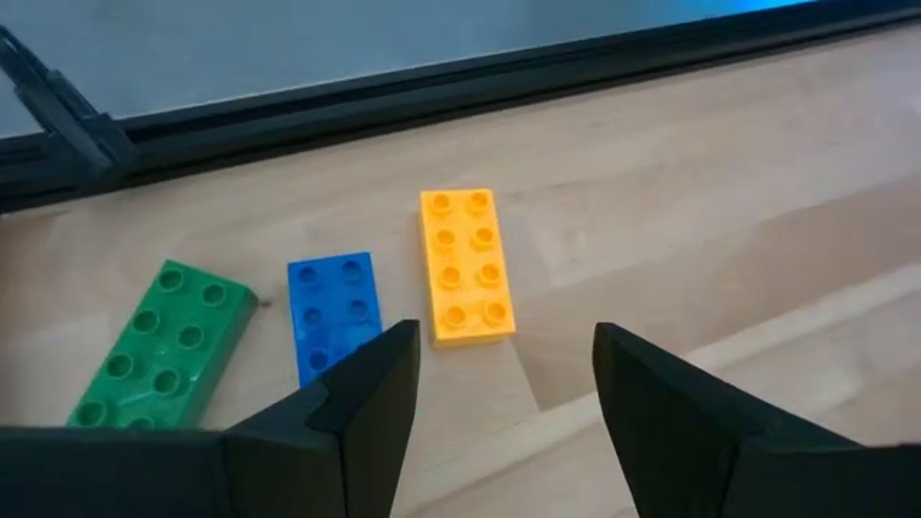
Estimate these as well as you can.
After mirroring the image left-to-right, which would appear higher, the yellow block seen at [465, 265] or the green block seen at [156, 346]?
A. the yellow block B. the green block
A. the yellow block
A curtain drawn across the picture starting from the left side would cover which first, the green block seen at [156, 346] or the blue block seen at [334, 312]?
A. the green block B. the blue block
A. the green block
In this photo, which edge of the green block seen at [156, 346] faces toward the blue block seen at [334, 312]: right or left?
A. right B. left
A. right
